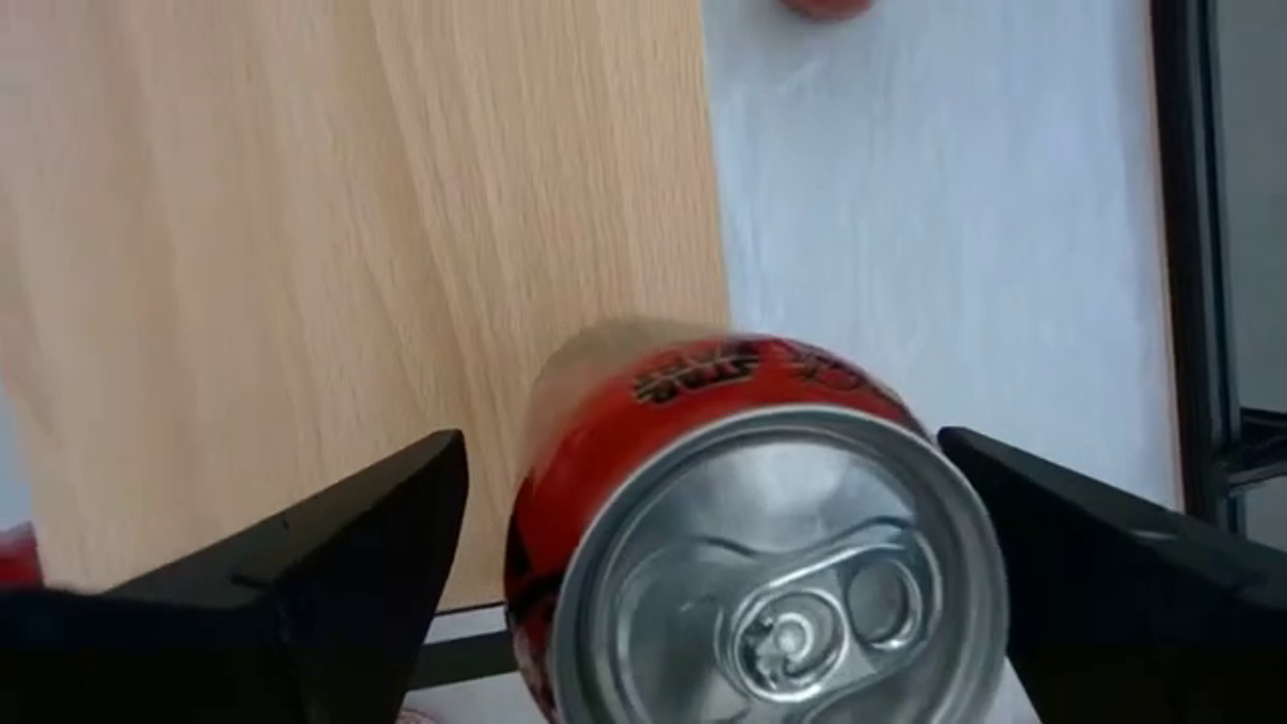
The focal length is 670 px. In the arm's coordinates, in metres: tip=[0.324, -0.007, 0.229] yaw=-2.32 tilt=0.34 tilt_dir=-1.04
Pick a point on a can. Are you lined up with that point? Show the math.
Can: pixel (775, 554)
Where the gripper would land: (709, 476)
Gap right in the picture ≈ 0.001 m
Gap up in the picture ≈ -0.001 m
Picture right, in the arm's axes = (cos(yaw), sin(yaw)) = (cos(-2.32), sin(-2.32)) = (-0.681, -0.732)
Picture up, in the arm's axes = (-sin(yaw), cos(yaw)) = (0.732, -0.681)
Move = gap right * picture right + gap up * picture up = 0.001 * (-0.681, -0.732) + (-0.001) * (0.732, -0.681) = (-0.001, 0.000) m
Target = tip + move = (0.324, -0.007) + (-0.001, 0.000) = (0.323, -0.007) m
Length of the move = sqrt((-0.001)^2 + 0.000^2) = 0.001 m
Lined up (within 0.02 m)? 0.001 < 0.02, so yes
